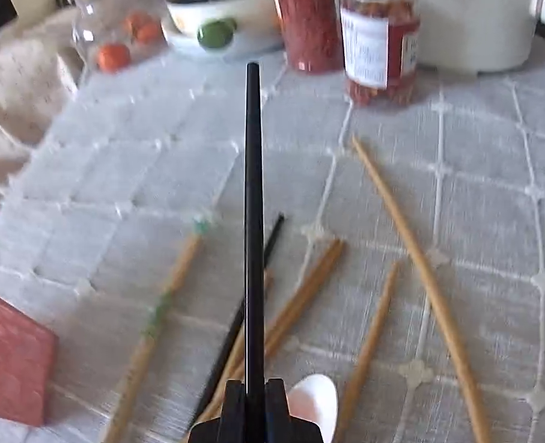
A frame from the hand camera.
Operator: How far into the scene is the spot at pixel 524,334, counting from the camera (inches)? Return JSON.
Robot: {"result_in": 6.3}
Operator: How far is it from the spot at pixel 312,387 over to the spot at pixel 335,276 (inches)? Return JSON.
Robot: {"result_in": 2.5}
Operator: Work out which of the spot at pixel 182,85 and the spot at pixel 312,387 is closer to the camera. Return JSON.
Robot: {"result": "spot at pixel 312,387"}
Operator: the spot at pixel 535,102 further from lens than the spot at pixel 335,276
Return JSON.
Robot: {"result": true}
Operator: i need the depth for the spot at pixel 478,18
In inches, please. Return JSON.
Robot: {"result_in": 9.3}
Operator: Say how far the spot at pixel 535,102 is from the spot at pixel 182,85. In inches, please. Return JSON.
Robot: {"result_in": 13.2}
